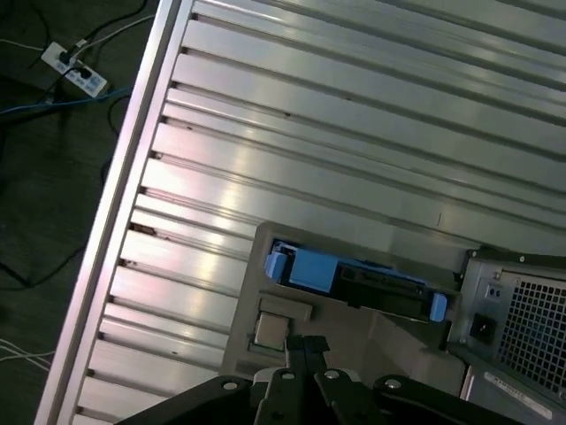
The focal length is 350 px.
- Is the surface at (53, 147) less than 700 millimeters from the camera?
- no
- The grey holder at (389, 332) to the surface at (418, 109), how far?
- 241 millimeters
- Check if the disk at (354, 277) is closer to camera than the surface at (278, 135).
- yes
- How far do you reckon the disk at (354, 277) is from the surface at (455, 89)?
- 290 millimeters
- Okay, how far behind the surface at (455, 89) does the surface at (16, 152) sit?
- 773 millimeters
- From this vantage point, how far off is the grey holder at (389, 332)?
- 321 millimeters
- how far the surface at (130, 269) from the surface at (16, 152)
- 1111 millimeters
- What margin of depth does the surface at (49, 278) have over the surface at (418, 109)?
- 765 millimeters
